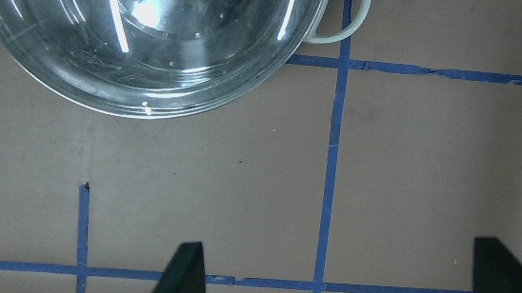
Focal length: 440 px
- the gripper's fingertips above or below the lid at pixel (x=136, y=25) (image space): Below
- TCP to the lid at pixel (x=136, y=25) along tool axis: 8 in
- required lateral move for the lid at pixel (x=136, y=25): Left
